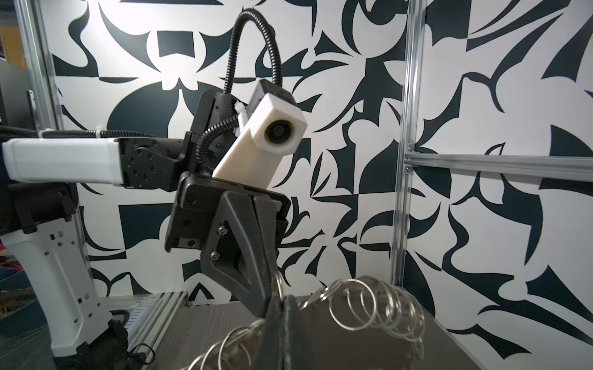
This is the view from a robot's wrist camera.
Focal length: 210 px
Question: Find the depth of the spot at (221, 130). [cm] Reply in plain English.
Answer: Looks like 19.6 cm.

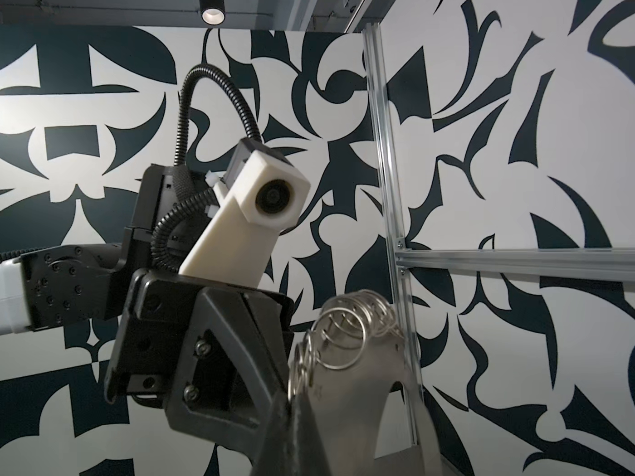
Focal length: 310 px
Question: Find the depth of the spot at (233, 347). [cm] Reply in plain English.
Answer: Looks like 13.2 cm.

